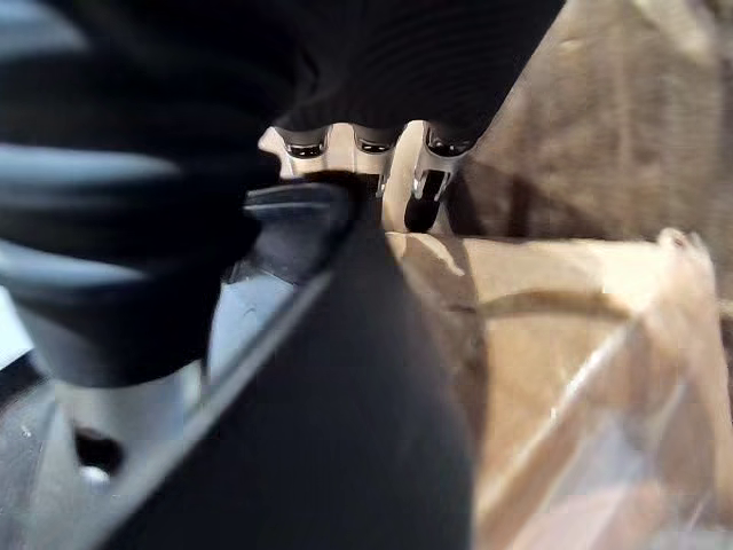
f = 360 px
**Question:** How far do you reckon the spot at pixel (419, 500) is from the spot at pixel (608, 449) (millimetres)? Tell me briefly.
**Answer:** Best guess: 58 millimetres.

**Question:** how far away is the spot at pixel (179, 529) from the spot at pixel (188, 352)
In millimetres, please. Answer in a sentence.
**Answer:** That's roughly 33 millimetres.

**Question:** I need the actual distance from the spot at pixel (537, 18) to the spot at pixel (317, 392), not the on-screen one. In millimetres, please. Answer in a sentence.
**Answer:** It's about 85 millimetres.

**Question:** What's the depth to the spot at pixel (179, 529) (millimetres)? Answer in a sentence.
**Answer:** Its depth is about 67 millimetres.

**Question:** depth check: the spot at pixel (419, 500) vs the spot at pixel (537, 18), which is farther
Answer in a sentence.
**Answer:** The spot at pixel (419, 500) lies farther out.

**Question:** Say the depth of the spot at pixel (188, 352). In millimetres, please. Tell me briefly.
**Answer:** Looks like 69 millimetres.

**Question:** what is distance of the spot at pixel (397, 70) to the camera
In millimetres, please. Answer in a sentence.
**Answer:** I'd estimate 69 millimetres.

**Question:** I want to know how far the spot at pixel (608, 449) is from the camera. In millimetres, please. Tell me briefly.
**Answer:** Depth: 100 millimetres.

